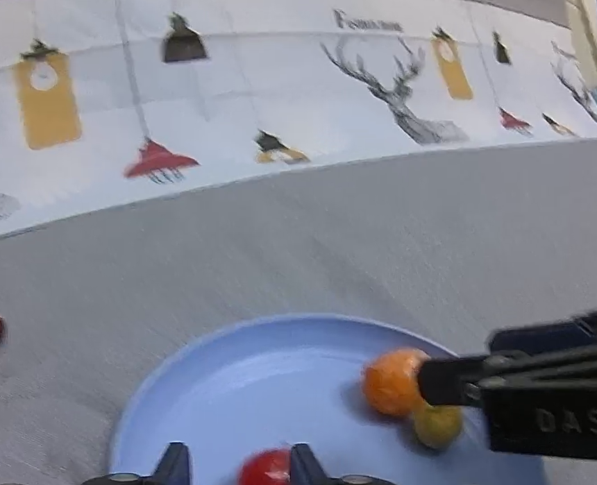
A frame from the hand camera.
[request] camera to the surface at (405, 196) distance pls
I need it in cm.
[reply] Roughly 52.5 cm.
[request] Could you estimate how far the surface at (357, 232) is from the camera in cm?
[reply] Roughly 44.7 cm.
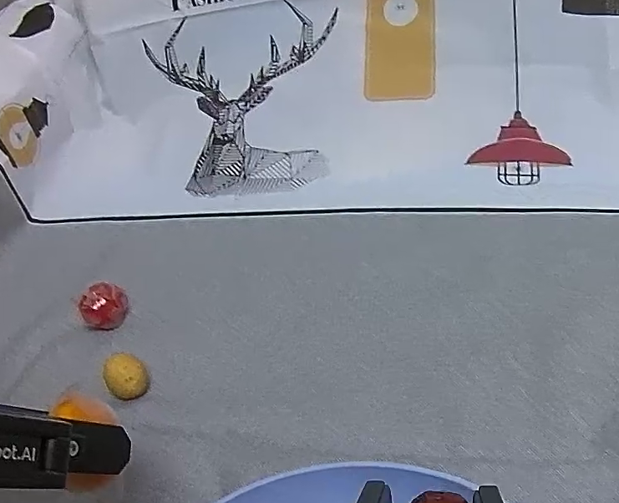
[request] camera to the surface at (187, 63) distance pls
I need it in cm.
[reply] Roughly 58.7 cm.
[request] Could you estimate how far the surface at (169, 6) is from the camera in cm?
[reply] Roughly 57.1 cm.
